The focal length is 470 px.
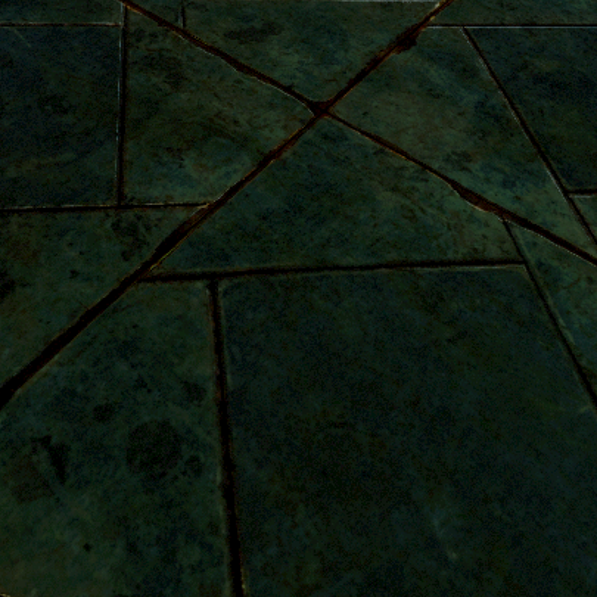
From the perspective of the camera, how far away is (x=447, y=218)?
149 inches

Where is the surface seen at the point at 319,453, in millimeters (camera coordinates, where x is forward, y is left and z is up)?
(2842, -110, -885)

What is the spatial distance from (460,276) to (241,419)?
1887 mm

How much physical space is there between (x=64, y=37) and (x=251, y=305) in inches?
139

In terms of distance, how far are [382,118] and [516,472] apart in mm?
3008

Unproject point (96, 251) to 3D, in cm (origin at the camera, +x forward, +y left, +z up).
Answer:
(328, 146, 35)

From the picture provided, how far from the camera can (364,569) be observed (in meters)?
2.61

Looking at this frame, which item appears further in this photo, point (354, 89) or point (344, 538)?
point (354, 89)

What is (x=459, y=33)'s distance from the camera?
5.05m

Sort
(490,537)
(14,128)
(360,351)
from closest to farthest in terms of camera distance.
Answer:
1. (490,537)
2. (360,351)
3. (14,128)

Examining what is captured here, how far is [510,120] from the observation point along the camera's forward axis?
444cm

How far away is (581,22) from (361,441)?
549 centimetres

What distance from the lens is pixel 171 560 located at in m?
2.50

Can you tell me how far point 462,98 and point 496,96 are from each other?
0.35 metres

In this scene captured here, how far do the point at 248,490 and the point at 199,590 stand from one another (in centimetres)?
51

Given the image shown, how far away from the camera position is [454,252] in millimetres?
3635

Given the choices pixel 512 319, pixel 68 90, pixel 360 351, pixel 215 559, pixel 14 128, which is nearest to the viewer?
pixel 215 559

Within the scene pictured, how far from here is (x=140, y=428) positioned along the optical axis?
9.12 feet

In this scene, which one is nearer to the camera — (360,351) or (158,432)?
(158,432)

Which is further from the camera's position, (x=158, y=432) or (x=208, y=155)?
(x=208, y=155)

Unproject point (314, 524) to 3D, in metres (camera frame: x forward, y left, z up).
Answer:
(2.67, -0.08, -1.20)

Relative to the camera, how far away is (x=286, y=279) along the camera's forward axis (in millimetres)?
3359

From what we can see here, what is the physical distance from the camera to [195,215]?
3.53m
